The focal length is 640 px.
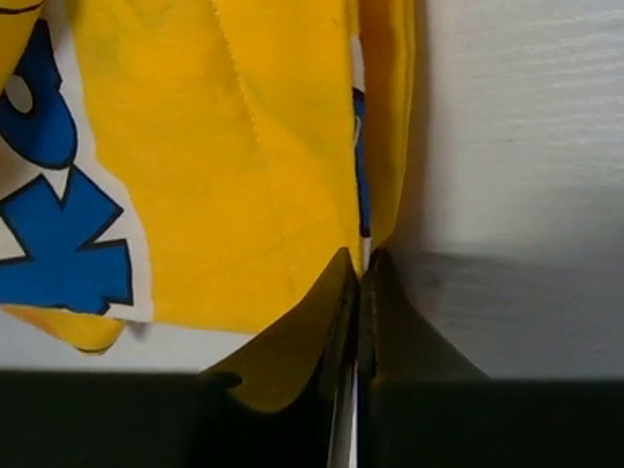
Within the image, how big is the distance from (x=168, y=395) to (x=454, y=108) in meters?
0.092

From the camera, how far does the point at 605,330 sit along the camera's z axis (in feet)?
0.374

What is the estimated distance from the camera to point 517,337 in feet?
0.422

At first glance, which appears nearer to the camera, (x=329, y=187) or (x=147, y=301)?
(x=329, y=187)

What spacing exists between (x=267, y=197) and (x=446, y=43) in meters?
0.054

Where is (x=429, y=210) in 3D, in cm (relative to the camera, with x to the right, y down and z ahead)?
(2.4, -0.5, 12.9)

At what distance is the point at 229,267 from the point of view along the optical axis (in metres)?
0.163

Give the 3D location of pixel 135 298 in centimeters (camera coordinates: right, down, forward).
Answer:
(-4.9, 1.8, 18.9)

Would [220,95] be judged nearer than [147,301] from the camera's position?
Yes

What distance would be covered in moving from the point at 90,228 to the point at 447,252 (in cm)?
10.4

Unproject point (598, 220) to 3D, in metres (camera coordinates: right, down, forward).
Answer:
(0.050, -0.002, 0.105)

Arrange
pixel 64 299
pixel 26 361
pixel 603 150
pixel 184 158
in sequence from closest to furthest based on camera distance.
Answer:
pixel 603 150 < pixel 184 158 < pixel 64 299 < pixel 26 361

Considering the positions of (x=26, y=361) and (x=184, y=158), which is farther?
(x=26, y=361)

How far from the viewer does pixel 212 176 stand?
150 millimetres

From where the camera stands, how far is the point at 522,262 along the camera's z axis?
12.0cm

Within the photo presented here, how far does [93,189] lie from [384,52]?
0.319 feet

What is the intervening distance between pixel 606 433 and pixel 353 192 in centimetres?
9.6

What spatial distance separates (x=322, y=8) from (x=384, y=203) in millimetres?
39

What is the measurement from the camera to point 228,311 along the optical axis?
0.173m

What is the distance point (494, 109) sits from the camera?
109 mm

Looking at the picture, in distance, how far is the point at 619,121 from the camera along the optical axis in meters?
0.095

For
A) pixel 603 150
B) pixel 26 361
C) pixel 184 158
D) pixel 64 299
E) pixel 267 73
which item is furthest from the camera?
pixel 26 361

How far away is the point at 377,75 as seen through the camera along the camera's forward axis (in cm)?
11.4
